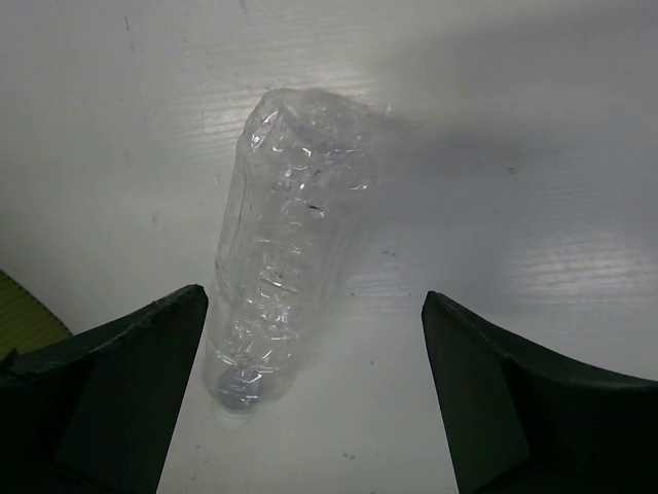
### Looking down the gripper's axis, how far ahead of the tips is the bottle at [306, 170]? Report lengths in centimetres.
8.8 cm

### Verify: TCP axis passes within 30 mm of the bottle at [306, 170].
yep

